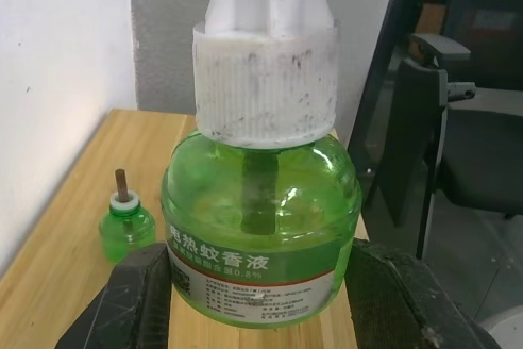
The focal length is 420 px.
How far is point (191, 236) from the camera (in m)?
0.080
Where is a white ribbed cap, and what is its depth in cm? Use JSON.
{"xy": [263, 84], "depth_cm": 6.7}
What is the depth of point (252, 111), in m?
0.069
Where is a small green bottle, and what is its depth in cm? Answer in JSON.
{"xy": [127, 223], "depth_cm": 29.8}
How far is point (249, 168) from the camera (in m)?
0.075
